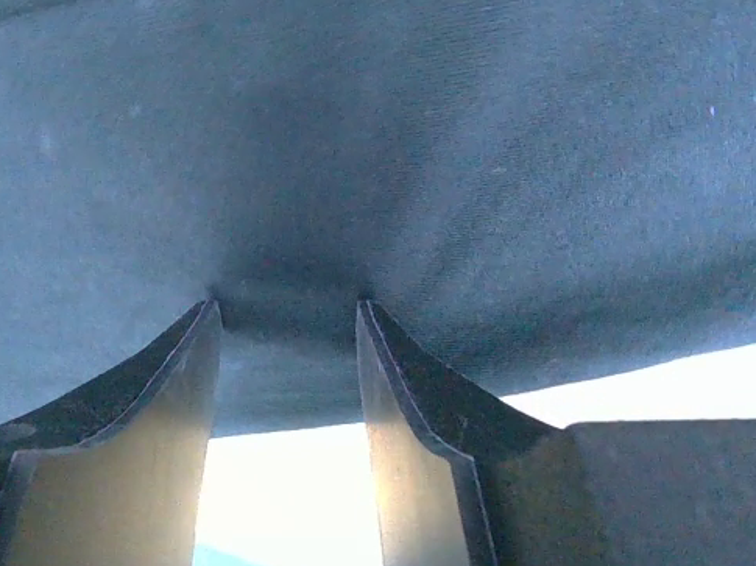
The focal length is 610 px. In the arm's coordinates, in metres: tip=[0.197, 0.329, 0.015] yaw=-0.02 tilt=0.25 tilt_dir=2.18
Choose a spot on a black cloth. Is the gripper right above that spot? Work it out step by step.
Black cloth: at (488, 97)
Going straight down, the gripper lands at: (286, 314)
Error right in the image ~ 0.038 m
Error up in the image ~ 0.060 m
Image right, in the arm's axes = (cos(yaw), sin(yaw)) = (cos(-0.02), sin(-0.02)) = (1.000, -0.020)
Image up, in the arm's axes = (-sin(yaw), cos(yaw)) = (0.020, 1.000)
Move = error right * image right + error up * image up = 0.038 * (1.000, -0.020) + 0.060 * (0.020, 1.000) = (0.039, 0.059) m
Goal = tip + move = (0.197, 0.329) + (0.039, 0.059) = (0.236, 0.388) m
Distance to move = sqrt(0.039**2 + 0.059**2) = 0.071 m
Lined up (within 0.02 m)? 0.071 >= 0.02, so no
